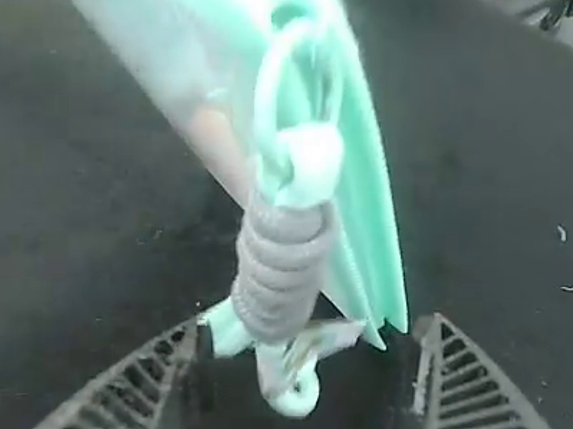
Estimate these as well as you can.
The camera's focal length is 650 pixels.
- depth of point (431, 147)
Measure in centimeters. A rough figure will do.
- The depth is 35 centimeters.
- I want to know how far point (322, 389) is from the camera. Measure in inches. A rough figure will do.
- 10 inches, roughly.
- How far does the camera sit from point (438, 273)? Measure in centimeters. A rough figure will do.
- 30 centimeters.
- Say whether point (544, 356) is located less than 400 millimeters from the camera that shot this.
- Yes.
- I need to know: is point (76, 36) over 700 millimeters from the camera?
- No.
